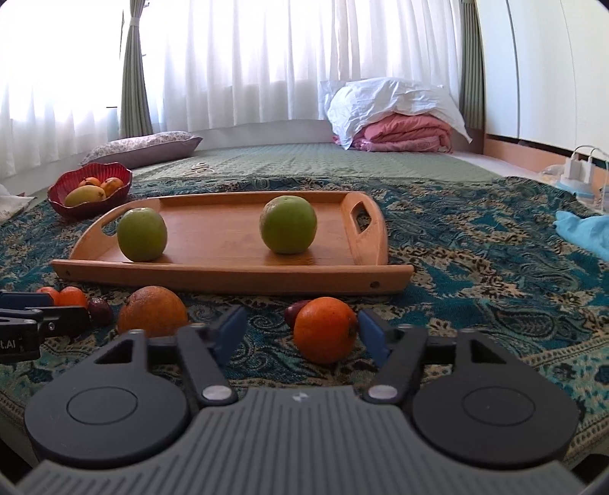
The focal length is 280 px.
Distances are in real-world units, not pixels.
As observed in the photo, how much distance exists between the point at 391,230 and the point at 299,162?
68.4 centimetres

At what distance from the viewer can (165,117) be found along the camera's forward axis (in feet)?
5.403

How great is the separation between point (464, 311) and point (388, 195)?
1.029 feet

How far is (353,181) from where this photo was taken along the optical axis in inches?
24.09

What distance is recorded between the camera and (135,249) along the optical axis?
0.255 metres

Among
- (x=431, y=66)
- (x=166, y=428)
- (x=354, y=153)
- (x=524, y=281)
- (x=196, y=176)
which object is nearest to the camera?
(x=166, y=428)

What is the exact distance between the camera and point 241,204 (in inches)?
17.86

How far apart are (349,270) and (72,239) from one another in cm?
43.7

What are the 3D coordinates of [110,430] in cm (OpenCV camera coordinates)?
(-3.8, 3.7, 3.7)

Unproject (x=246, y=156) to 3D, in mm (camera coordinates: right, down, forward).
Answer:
(-243, -387, 1227)

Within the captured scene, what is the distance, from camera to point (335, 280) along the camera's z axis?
0.220 meters

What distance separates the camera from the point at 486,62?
1166mm

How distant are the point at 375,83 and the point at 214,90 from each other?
987 mm

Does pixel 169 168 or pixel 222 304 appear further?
pixel 169 168

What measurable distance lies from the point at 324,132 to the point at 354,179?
3.826 feet

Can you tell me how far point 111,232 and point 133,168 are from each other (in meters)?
1.143

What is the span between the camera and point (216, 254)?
292 mm

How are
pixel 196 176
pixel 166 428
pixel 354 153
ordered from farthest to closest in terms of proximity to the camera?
pixel 354 153 → pixel 196 176 → pixel 166 428

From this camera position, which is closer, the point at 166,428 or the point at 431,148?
the point at 166,428

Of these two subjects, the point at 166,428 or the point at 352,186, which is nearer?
the point at 166,428

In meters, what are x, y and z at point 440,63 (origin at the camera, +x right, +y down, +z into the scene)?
(0.905, -1.161, 1.403)

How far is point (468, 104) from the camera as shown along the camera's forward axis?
1.410 metres

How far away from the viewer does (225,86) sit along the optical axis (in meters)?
1.563
